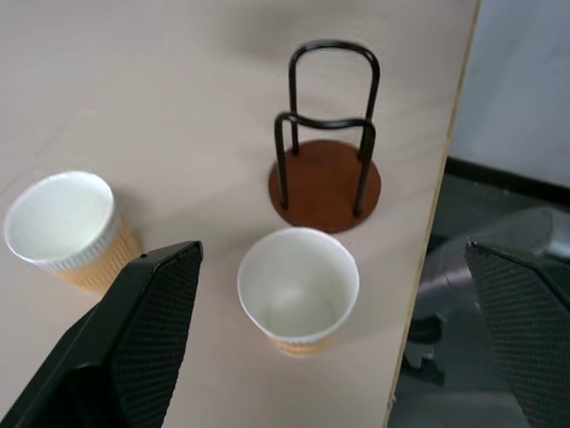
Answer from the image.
distance from camera to the surface at (424, 111), in centimetres? A rough figure will do.
=> The surface at (424, 111) sits about 43 centimetres away.
Guess how far the surface at (285, 294) is from the lens. Report lengths in centimetres. A rough figure will do.
=> 32 centimetres, roughly.
Distance of the surface at (187, 324) from the lens, in centimetres? A rough figure will do.
=> It's 9 centimetres away.
Please tell me the depth of the surface at (494, 294) as seen from the camera. Report lengths in centimetres. A rough figure will do.
=> About 9 centimetres.
Using depth, how far is the surface at (384, 357) from the surface at (333, 178), in centimetres? A rough figure will do.
=> ~17 centimetres
what depth is the surface at (384, 357) at
Report lengths in centimetres. A rough figure will do.
=> That's 30 centimetres.
Estimate the camera's range to the surface at (333, 178). Report lengths in centimetres. A rough figure will do.
=> The depth is 38 centimetres.
